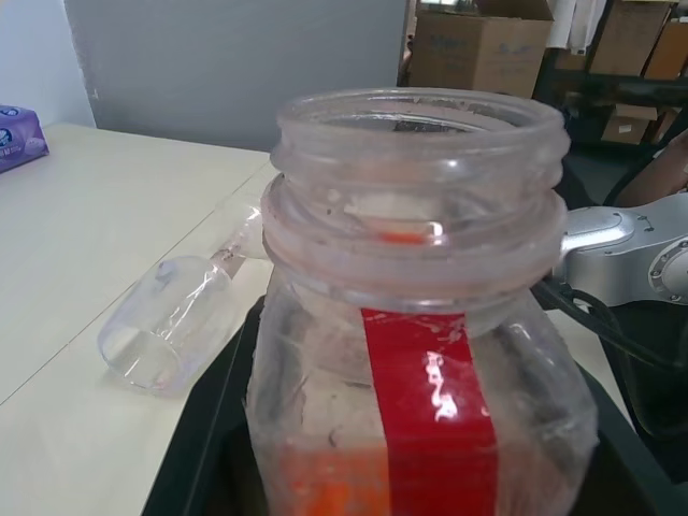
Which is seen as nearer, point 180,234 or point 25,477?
point 25,477

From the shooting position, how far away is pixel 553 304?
0.865ft

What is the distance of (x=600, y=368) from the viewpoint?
282mm

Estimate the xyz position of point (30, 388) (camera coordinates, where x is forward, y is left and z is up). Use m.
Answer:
(0.273, 0.207, -0.086)

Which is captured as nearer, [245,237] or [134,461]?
[134,461]

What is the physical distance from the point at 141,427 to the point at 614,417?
26.2 centimetres

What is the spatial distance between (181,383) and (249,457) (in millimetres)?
244

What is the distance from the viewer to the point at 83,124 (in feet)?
2.597

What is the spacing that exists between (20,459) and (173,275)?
0.143 meters

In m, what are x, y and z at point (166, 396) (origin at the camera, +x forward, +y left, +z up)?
(0.273, 0.117, -0.090)

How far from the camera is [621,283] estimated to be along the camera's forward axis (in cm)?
25.6

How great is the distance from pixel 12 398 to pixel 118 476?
0.102m

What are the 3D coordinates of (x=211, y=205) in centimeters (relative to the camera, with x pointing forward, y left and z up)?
(50.5, 16.1, 6.3)

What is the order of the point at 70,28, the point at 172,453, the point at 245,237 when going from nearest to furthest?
the point at 172,453 → the point at 245,237 → the point at 70,28

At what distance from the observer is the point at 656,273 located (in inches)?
9.89

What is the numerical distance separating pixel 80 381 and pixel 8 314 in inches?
4.33

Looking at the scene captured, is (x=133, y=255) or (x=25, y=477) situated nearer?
(x=25, y=477)

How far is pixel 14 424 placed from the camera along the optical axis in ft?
0.821

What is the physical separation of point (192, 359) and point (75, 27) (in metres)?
0.736

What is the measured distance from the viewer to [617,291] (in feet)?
0.846

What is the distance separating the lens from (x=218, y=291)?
1.067 ft

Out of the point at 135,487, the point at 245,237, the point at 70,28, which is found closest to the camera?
the point at 135,487

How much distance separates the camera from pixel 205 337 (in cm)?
30.3
